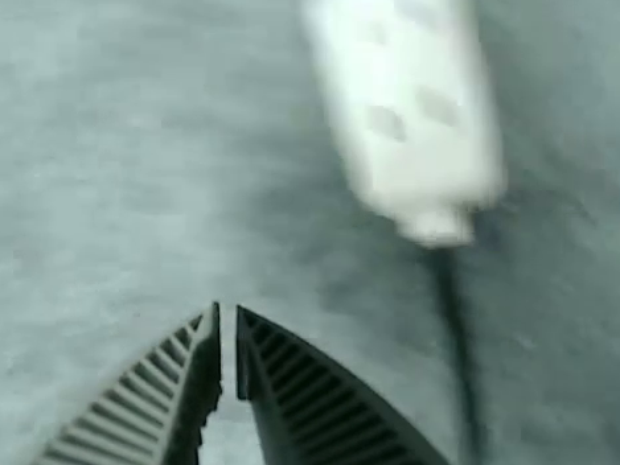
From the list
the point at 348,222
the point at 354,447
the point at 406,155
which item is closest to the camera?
the point at 354,447

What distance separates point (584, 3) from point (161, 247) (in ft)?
0.399

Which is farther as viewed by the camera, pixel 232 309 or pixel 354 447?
pixel 232 309

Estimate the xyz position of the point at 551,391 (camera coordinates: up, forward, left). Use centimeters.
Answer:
(-3.8, 14.5, -5.7)

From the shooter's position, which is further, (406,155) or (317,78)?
(317,78)

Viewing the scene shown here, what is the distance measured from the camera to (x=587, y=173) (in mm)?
145

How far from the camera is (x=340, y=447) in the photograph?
3.50 inches

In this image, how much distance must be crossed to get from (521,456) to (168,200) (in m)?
0.110

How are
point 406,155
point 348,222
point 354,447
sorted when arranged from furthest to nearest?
point 348,222
point 406,155
point 354,447

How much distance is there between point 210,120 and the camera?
0.524ft

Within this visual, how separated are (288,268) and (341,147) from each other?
1.35 inches

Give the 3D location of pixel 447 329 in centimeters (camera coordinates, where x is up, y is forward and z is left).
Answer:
(-2.4, 14.9, -3.4)

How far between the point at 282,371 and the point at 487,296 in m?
0.063

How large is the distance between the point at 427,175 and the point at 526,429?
0.220 ft

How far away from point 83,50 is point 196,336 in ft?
0.317

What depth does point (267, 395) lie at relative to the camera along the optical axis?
0.336ft

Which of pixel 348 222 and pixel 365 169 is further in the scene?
pixel 348 222

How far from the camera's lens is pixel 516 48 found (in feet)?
0.482

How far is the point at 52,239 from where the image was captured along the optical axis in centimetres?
16.7

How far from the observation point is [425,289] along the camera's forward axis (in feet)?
0.493

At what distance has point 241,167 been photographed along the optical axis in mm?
158

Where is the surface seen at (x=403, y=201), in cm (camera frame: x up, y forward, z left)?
(0.7, 13.1, -2.1)

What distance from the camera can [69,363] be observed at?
165 millimetres
